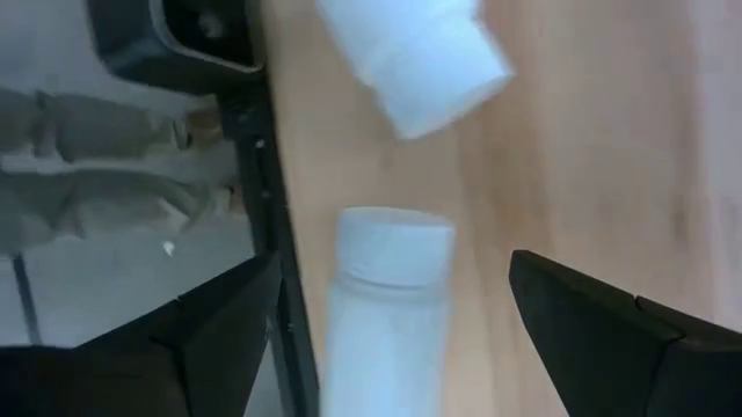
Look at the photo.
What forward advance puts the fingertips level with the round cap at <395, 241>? ~1.1 cm
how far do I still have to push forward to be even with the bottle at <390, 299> ~0.8 cm
